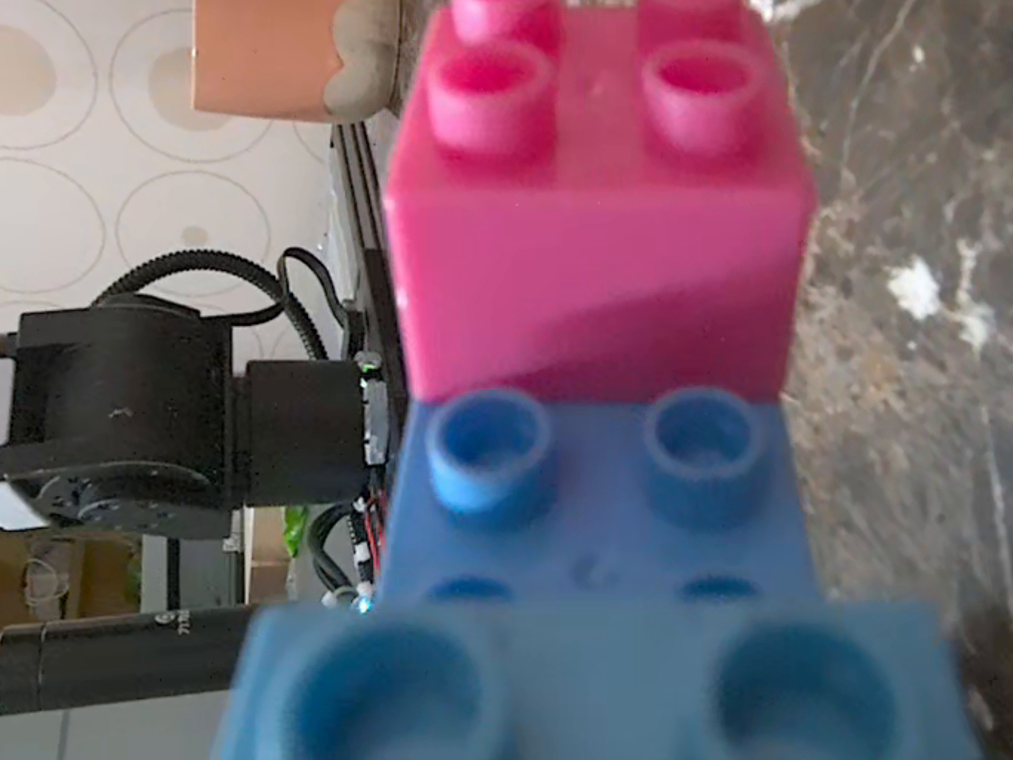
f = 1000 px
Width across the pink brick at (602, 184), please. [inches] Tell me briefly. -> The pink brick at (602, 184) has a width of 1.2 inches.
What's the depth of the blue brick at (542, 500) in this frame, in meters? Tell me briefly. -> The blue brick at (542, 500) appears at a camera distance of 0.071 meters.
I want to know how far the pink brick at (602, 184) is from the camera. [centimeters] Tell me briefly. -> The camera is separated from the pink brick at (602, 184) by 7.2 centimeters.
